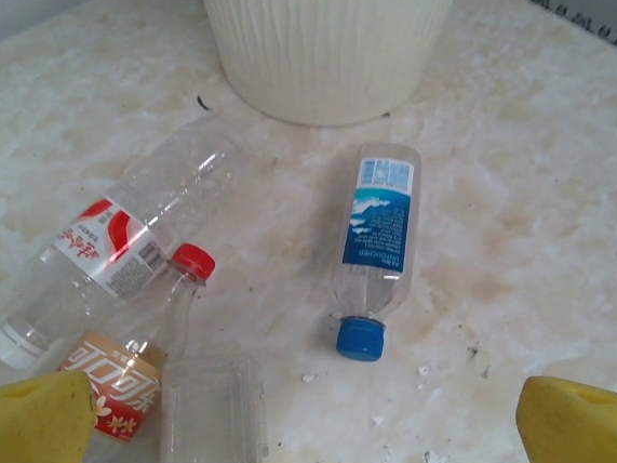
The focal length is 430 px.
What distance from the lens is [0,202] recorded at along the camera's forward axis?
37.0 cm

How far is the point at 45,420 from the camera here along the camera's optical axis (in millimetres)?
76

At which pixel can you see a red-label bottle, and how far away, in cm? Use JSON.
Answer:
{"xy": [105, 241], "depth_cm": 28.0}

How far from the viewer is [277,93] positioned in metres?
0.381

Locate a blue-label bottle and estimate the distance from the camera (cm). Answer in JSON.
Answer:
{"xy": [377, 237], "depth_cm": 28.7}

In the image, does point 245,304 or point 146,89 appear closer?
point 245,304

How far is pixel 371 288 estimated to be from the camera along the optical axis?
0.920 feet

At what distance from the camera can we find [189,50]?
46.8 centimetres

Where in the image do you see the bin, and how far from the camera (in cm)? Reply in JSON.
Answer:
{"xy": [321, 42], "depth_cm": 32.0}

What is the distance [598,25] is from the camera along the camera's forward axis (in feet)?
1.762

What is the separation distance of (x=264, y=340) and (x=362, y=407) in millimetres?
83

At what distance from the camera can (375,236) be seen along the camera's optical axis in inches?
11.33

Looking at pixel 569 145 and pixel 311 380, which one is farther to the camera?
pixel 569 145

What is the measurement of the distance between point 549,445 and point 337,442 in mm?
217

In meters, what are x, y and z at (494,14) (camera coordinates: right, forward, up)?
(0.216, 0.498, 0.252)

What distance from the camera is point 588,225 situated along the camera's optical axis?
358 millimetres

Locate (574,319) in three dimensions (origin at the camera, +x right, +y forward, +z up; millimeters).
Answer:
(200, 317, -66)

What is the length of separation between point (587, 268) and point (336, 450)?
0.242 metres

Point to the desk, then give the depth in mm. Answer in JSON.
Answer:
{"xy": [526, 194], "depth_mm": 374}

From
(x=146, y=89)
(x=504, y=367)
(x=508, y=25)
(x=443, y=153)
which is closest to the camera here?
(x=504, y=367)

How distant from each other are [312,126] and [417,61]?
110 mm
